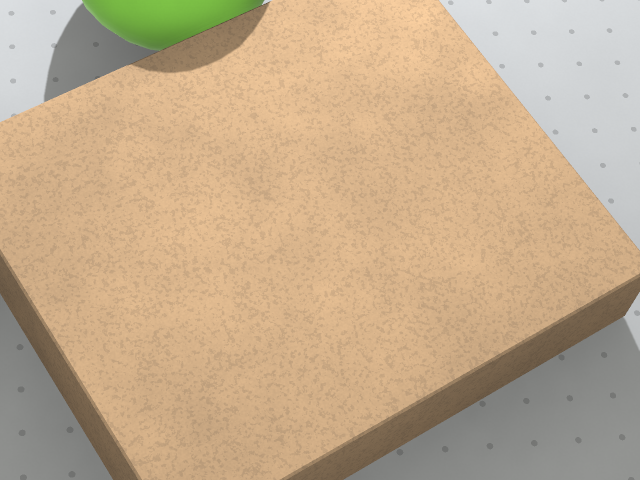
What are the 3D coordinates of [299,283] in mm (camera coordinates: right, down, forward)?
(-7, 14, 506)

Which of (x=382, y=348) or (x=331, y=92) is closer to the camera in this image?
(x=382, y=348)

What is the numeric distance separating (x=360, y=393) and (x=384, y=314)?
2.9 cm

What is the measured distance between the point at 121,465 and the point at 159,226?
79mm

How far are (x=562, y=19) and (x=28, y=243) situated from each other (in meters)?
0.236

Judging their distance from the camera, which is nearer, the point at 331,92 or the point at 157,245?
the point at 157,245

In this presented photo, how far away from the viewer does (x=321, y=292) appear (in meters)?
0.505

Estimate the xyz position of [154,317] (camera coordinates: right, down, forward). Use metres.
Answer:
(-0.052, 0.024, 0.494)

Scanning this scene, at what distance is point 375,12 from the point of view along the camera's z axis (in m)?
0.562

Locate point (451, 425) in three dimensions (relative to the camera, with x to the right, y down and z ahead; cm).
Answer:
(4.4, 6.2, 52.8)

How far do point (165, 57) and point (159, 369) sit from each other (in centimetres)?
11.7

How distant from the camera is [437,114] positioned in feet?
1.784

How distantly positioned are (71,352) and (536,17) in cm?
23.9

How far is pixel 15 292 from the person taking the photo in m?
0.507

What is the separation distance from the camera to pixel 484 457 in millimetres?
524

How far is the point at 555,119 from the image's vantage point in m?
0.593

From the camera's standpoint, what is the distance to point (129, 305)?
495 mm

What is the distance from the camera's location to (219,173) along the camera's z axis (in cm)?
52.3

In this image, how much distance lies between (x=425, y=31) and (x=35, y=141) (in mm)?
143

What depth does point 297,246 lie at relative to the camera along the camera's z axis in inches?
20.17
